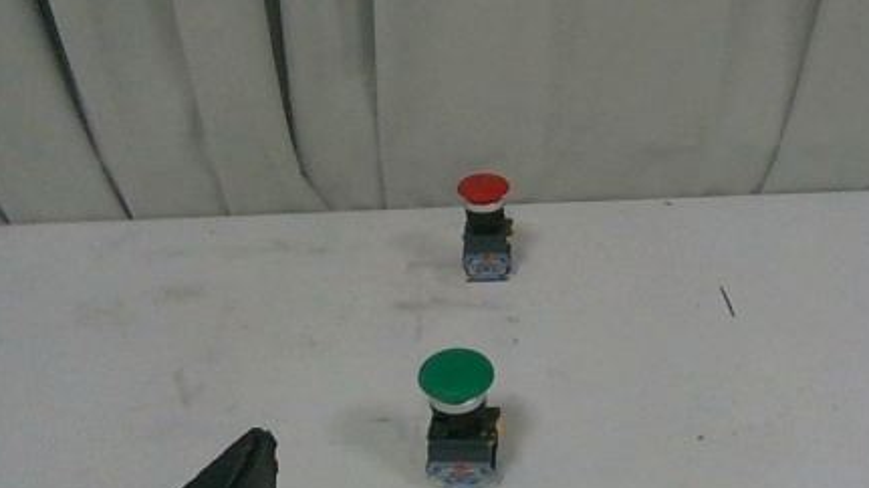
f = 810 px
The left/right displacement of the green button @ (x=454, y=420) relative to the tool tip is 3 cm to the left.
The distance from the camera to the green button @ (x=454, y=420) comes out to 40 cm.
